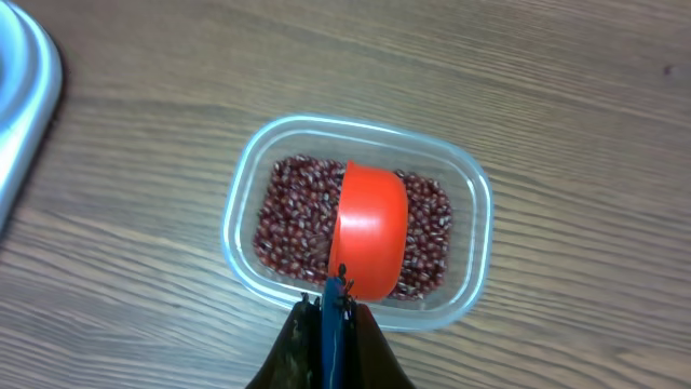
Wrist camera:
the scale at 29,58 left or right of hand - left
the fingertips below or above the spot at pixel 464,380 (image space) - above
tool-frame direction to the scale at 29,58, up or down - up
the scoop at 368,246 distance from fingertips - 0.045 meters
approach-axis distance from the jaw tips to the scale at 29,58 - 0.212 meters
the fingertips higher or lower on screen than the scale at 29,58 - lower
